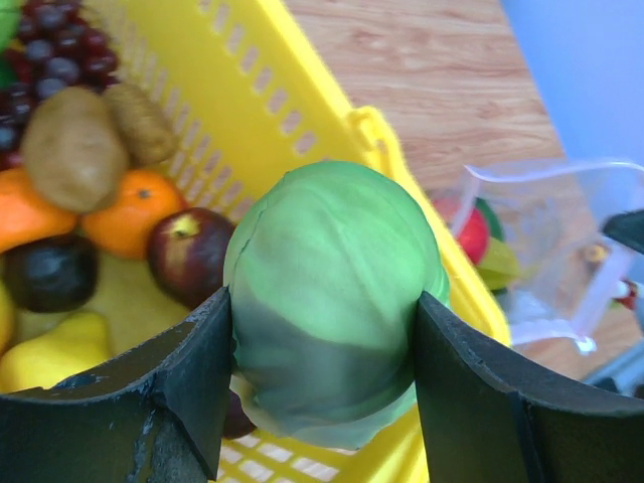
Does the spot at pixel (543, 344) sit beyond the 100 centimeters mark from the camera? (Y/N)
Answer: N.
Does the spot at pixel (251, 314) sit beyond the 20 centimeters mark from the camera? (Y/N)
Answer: N.
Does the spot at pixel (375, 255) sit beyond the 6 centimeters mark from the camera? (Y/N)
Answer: Y.
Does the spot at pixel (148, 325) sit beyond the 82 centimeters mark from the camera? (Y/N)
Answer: N.
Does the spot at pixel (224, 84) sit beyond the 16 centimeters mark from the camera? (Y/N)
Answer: Y.
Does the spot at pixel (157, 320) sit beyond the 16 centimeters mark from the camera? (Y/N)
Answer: Y.
